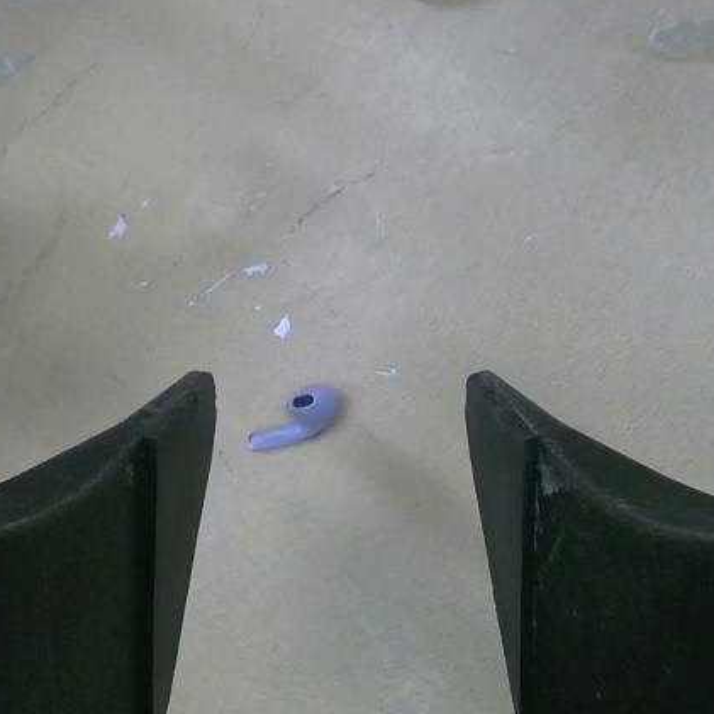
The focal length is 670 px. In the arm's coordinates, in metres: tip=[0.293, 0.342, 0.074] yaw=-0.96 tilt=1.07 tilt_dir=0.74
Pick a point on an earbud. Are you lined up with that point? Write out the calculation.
Earbud: pixel (312, 407)
Where the gripper would land, going straight down: (387, 396)
Error right in the picture ≈ -0.019 m
Error up in the picture ≈ -0.003 m
Picture right, in the arm's axes = (cos(yaw), sin(yaw)) = (cos(-0.96), sin(-0.96)) = (0.574, -0.819)
Picture up, in the arm's axes = (-sin(yaw), cos(yaw)) = (0.819, 0.574)
Move = error right × picture right + error up × picture up = -0.019 × (0.574, -0.819) + (-0.003) × (0.819, 0.574) = (-0.013, 0.014) m
Target = tip + move = (0.293, 0.342) + (-0.013, 0.014) = (0.280, 0.356) m
Distance to move = √((-0.013)² + 0.014²) = 0.019 m
Lined up (within 0.02 m)? 0.019 < 0.02, so yes
